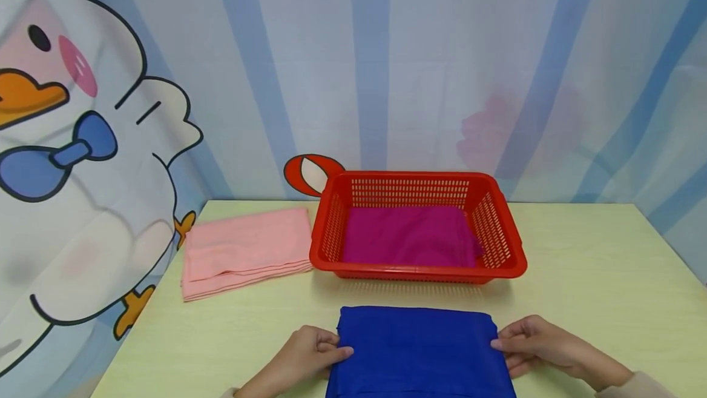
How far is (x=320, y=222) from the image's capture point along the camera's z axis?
0.565 m

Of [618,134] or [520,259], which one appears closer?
[520,259]

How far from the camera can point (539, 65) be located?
18.85 inches

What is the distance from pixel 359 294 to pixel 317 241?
0.140 metres

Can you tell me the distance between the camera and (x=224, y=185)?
29.03 inches

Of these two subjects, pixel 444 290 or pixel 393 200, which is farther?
pixel 393 200

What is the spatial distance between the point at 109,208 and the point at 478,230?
644mm

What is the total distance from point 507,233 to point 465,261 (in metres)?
0.094

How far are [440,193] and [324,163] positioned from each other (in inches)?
10.65

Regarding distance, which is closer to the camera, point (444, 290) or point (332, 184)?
point (444, 290)

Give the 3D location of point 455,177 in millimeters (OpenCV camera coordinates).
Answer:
(215, -50, 657)

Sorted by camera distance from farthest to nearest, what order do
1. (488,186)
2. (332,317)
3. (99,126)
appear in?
1. (488,186)
2. (332,317)
3. (99,126)

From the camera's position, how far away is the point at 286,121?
0.598 m

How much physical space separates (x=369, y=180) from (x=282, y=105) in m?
0.253

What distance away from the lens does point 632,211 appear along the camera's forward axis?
67.3 cm

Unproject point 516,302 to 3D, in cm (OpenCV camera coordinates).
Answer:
(28.6, 20.1, 54.7)

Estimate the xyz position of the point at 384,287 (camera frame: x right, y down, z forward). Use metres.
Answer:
(0.057, 0.181, 0.581)

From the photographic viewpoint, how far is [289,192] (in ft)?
2.478

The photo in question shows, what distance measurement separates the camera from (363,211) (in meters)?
0.681

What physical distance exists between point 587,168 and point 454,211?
29.1 centimetres

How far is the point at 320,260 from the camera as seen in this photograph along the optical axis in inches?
20.08

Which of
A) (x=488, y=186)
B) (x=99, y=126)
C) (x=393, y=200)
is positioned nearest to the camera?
(x=99, y=126)

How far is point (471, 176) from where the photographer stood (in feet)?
2.109
